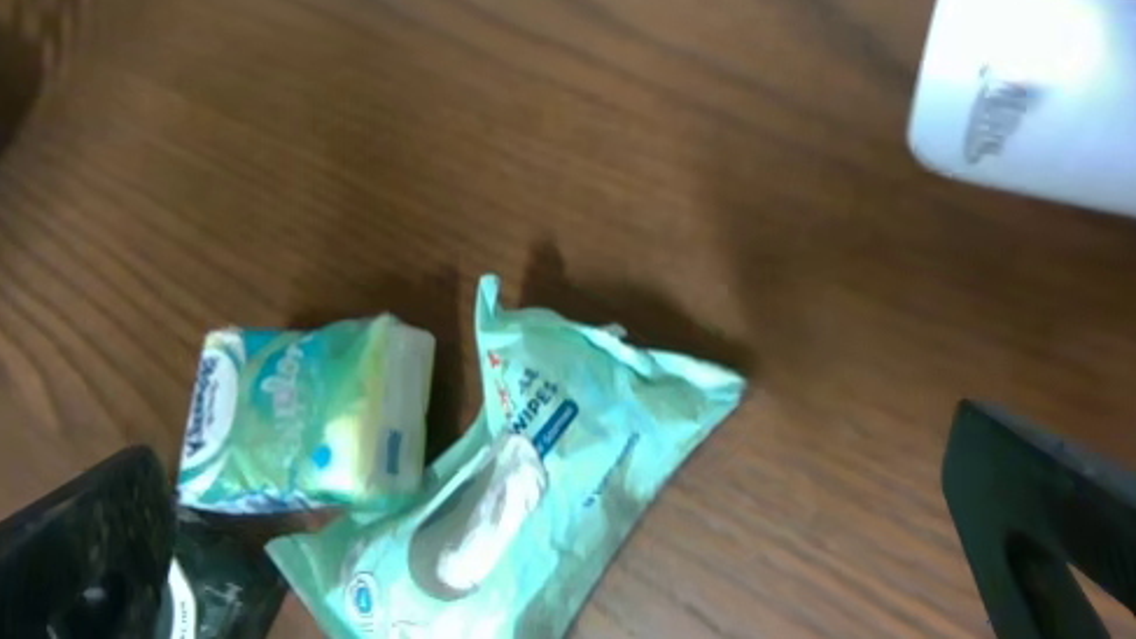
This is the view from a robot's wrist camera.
Q: After turning this image 90 degrees to the right, is the white scanner in the top or bottom half?
A: bottom
Q: To set a block down between the teal wipes pack at (542, 465) and the white scanner in the image, which side of the white scanner should it go on, right or left?
A: left
Q: Would 'it's to the left of the teal wipes pack at (542, 465)' be a correct hint for locating the green tissue pack at (309, 411) in this photo?
A: yes
Q: Starting at the camera, which would the arm touch after the shorter straight move, the green tissue pack at (309, 411) or the white scanner?
A: the white scanner
Q: Suppose a laser rangefinder on the camera measures both. Which reflection returns later, the white scanner or the green tissue pack at (309, 411)?
A: the green tissue pack
Q: Suppose the image is a map with north at the top. Is the white scanner north of the green tissue pack at (309, 411)?
A: yes
